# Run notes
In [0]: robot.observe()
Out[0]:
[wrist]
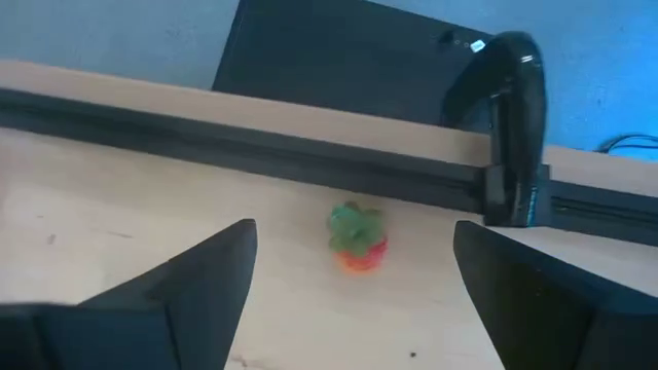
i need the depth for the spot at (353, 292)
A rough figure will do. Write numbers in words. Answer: Sixteen centimetres
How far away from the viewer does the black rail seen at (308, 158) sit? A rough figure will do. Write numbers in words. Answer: Fifteen centimetres
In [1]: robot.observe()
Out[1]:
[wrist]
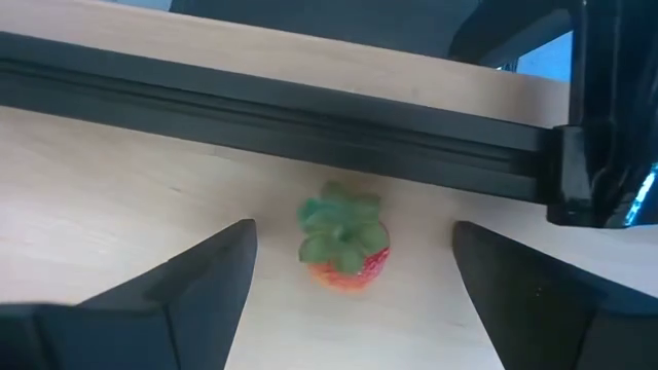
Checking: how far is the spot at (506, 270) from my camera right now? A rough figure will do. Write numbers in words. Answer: Eight centimetres
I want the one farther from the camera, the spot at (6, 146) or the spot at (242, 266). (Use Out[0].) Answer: The spot at (6, 146)
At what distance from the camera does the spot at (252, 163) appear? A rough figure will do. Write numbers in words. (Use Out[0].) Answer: Fifteen centimetres
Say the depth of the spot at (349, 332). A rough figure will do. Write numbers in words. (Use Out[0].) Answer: Sixteen centimetres
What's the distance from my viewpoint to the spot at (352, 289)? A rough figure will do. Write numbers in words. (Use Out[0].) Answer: Sixteen centimetres
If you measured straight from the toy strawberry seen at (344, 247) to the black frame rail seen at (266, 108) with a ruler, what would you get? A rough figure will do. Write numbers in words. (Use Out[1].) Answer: Four centimetres
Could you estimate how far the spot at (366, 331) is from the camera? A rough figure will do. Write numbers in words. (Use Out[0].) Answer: Sixteen centimetres
